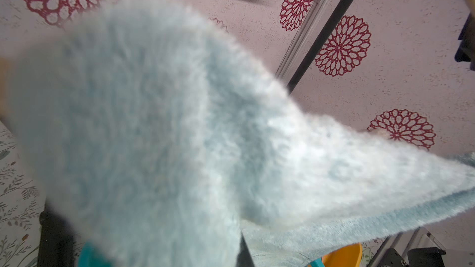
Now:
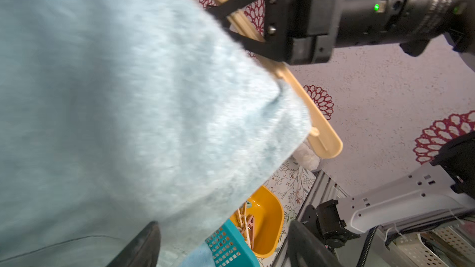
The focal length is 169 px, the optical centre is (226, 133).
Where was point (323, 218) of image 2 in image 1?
[418, 266]
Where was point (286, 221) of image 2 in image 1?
[361, 259]
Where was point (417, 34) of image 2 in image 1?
moved
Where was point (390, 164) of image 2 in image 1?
out of view
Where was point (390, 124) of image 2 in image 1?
out of view
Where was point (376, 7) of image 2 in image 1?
out of view
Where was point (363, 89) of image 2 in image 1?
out of view
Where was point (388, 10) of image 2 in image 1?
out of view
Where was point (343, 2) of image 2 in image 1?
out of view
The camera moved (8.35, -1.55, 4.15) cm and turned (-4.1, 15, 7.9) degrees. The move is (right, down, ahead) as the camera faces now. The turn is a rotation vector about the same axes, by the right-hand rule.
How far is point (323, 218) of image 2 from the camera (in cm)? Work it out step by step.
Match in image 1: (418, 266)
Lens distortion: small, but non-square pixels can throw off triangulation
Depth by eye ≈ 43.6 cm
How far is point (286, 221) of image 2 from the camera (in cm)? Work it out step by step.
Match in image 1: (361, 259)
Lens distortion: small, but non-square pixels can throw off triangulation
Depth by eye ≈ 50.0 cm
